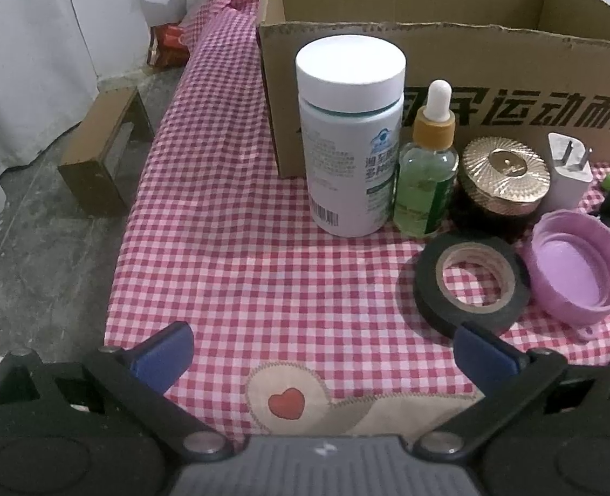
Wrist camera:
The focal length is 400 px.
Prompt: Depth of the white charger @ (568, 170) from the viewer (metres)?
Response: 0.204 metres

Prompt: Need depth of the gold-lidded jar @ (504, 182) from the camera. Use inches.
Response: 8.2 inches

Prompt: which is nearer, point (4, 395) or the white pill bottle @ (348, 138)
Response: point (4, 395)

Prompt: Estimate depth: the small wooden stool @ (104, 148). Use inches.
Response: 31.8 inches

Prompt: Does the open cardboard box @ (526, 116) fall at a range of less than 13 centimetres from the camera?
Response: nope

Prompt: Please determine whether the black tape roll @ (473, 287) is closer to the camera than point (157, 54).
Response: yep

